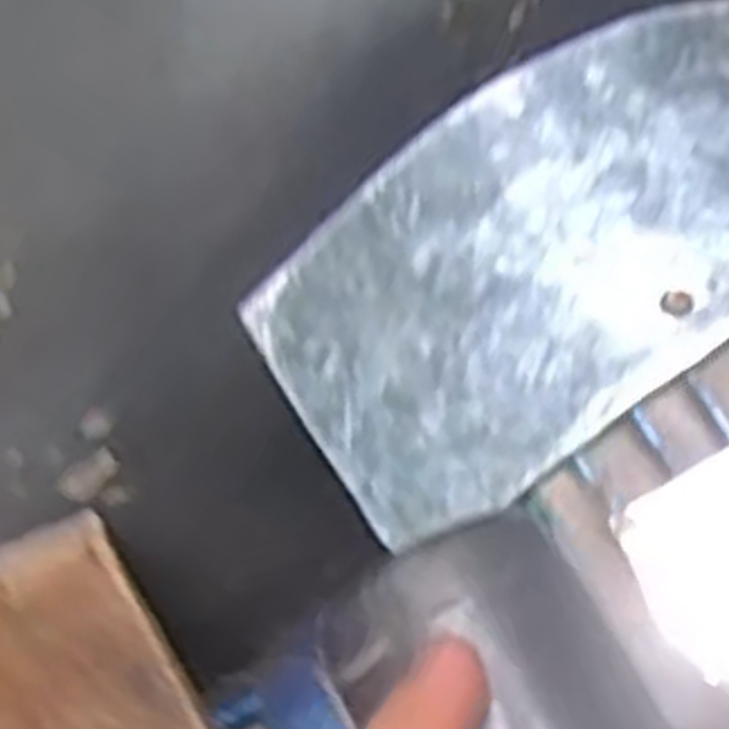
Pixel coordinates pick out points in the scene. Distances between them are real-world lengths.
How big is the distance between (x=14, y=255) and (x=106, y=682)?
21.9cm

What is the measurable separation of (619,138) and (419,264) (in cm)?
5.8

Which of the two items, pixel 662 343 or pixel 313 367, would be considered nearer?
pixel 662 343

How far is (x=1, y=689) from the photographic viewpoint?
501 millimetres

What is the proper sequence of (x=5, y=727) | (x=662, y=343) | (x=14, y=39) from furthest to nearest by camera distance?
(x=5, y=727)
(x=662, y=343)
(x=14, y=39)

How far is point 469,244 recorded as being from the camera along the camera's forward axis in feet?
1.132

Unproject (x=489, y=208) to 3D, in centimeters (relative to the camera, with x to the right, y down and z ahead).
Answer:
(3.0, -3.8, 34.5)

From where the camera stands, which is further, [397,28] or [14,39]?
[397,28]

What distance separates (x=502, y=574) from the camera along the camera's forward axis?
0.297m

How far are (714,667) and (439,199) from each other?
12.9 cm

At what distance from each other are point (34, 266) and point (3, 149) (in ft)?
0.181

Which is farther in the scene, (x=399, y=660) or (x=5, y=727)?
(x=5, y=727)

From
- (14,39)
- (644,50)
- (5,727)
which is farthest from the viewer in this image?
(5,727)

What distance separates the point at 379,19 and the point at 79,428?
0.181m

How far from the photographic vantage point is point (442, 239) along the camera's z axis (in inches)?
13.73

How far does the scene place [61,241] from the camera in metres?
0.351

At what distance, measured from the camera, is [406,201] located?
356 mm

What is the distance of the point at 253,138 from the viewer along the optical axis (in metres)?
0.351

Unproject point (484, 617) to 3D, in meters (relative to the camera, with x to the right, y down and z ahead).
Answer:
(0.025, 0.051, 0.293)

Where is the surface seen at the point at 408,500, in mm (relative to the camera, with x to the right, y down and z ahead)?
(11, 32, 342)

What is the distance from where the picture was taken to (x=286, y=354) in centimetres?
36.8

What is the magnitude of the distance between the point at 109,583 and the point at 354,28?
239mm

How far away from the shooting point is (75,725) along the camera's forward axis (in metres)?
0.520
